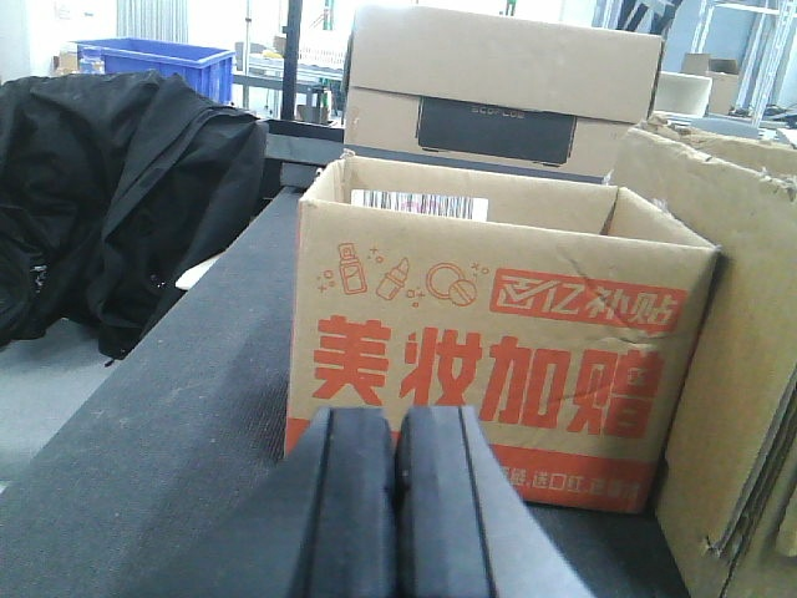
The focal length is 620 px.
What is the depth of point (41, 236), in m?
1.090
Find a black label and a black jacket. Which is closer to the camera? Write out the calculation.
Black label: at (496, 130), depth ~ 92.6 cm
Black jacket: at (112, 199), depth ~ 106.1 cm
Depths: 92.6 < 106.1
Closer to the camera: black label
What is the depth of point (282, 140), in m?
0.970
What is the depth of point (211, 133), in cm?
110.0
